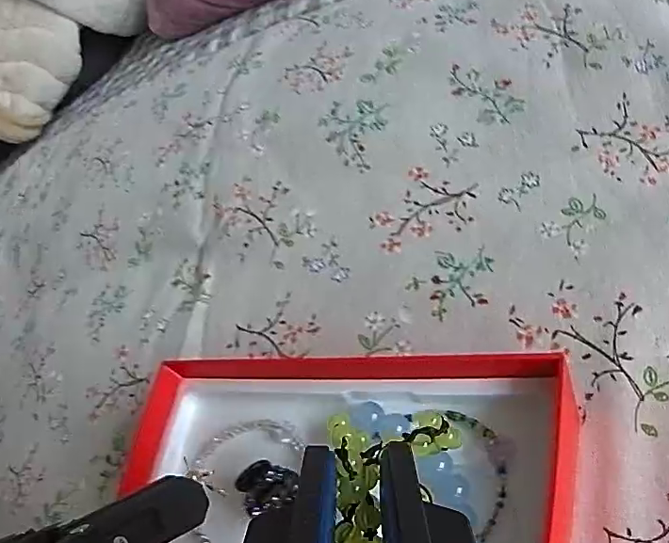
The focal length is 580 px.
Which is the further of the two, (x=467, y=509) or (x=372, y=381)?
(x=372, y=381)

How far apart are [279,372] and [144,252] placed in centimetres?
21.8

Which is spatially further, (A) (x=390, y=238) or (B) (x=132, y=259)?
(B) (x=132, y=259)

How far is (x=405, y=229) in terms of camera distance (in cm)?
30.8

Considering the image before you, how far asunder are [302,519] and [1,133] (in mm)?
728

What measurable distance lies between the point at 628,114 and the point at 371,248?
6.21 inches

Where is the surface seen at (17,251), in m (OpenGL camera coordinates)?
(-0.324, 0.025, -0.531)

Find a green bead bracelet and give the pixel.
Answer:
(353, 505)

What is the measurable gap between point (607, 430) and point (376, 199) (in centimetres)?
18.0

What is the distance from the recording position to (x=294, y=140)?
14.41 inches

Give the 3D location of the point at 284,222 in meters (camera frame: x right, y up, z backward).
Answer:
(-0.030, 0.029, -0.344)

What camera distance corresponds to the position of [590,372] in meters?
0.218

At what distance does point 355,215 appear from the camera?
327 millimetres

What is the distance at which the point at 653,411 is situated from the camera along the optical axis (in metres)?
0.197

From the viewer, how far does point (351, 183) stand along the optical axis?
1.107 ft

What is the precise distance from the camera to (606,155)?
0.269m

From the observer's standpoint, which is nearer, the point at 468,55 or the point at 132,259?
the point at 468,55

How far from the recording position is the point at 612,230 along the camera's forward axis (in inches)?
9.73
